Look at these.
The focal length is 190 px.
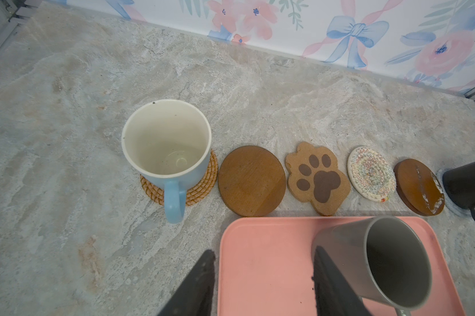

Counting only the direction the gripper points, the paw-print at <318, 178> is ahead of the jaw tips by 8.7 inches.
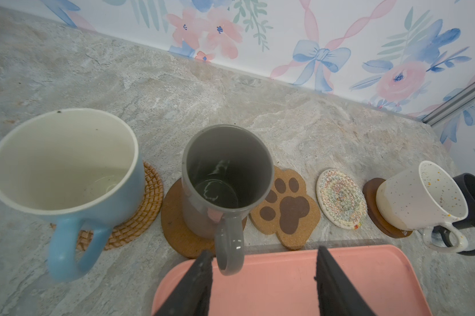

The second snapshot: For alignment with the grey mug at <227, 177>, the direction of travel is left.
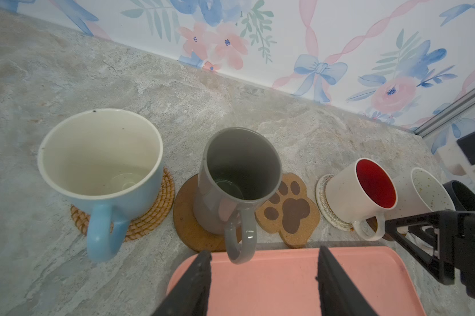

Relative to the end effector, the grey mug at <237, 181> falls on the left.
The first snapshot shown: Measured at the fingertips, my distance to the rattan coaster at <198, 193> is 8.2 inches.
